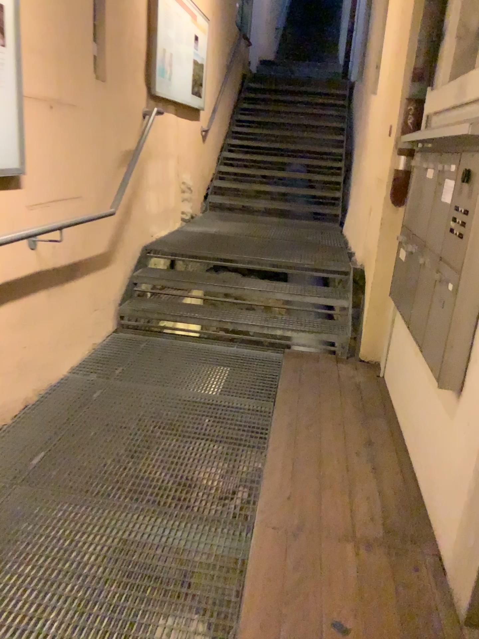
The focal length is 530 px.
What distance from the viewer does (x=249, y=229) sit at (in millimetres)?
4836

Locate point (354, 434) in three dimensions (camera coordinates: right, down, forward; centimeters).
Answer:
(58, 61, 262)

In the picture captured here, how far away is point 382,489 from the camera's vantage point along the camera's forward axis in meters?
2.20

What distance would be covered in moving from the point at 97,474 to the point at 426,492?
133cm

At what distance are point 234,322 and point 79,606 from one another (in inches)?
91.7

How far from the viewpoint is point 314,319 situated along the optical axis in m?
3.73

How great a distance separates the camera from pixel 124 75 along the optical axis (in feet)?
11.7

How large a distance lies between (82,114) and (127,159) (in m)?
0.63

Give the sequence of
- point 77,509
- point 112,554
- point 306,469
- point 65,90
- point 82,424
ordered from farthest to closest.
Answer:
point 65,90, point 82,424, point 306,469, point 77,509, point 112,554

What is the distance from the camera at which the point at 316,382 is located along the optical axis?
319 centimetres

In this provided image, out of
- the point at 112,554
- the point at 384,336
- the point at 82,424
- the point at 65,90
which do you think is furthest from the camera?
the point at 384,336

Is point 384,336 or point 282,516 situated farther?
point 384,336

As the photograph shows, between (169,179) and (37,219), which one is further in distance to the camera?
(169,179)

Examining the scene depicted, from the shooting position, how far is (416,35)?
2900 mm

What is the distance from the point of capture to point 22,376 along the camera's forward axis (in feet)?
8.36

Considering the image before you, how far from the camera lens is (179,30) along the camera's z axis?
14.9 feet

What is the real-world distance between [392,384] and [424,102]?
5.05 feet

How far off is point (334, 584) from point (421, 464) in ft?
2.43

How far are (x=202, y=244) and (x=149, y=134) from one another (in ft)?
3.16

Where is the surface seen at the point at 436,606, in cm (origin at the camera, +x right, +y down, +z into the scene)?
(61, 91, 163)

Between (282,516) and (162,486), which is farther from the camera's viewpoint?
(162,486)

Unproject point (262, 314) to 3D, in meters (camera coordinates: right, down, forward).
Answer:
(0.17, 0.01, 3.78)

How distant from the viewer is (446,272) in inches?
73.0
